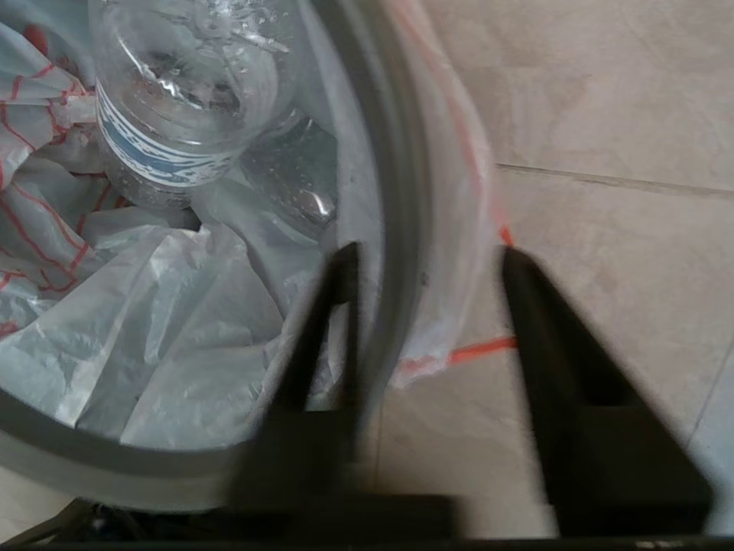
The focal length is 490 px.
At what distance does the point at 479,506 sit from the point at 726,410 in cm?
27.3

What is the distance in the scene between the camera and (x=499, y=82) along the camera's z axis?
36.8 centimetres

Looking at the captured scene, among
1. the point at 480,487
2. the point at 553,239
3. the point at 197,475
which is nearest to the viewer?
the point at 197,475

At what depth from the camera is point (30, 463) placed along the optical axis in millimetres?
211

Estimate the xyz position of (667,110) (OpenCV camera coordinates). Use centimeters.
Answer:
(22.1, -12.1, 34.9)

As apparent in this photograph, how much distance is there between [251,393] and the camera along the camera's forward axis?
204 mm

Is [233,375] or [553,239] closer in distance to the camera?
[233,375]

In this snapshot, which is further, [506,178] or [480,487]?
[480,487]

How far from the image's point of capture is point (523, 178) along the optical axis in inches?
15.53

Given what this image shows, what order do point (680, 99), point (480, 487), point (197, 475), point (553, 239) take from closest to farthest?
1. point (197, 475)
2. point (680, 99)
3. point (553, 239)
4. point (480, 487)

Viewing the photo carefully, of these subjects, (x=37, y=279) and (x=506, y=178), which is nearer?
(x=37, y=279)

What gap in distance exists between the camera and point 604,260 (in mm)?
407

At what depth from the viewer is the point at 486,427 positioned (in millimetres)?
504

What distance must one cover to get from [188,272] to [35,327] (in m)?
0.07

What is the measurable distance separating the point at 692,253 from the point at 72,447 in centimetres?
43.9

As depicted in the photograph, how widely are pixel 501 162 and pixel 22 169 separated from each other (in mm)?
314

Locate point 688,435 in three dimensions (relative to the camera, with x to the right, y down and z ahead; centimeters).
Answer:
(31.0, 15.4, 45.5)

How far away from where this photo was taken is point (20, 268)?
9.05 inches

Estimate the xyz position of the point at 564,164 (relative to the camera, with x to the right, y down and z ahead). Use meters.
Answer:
(0.156, -0.088, 0.382)

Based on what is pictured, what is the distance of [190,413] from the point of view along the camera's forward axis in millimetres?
211

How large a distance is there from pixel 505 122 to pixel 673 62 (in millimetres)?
122

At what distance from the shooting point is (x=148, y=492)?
0.20 m

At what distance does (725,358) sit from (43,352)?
50.1 cm
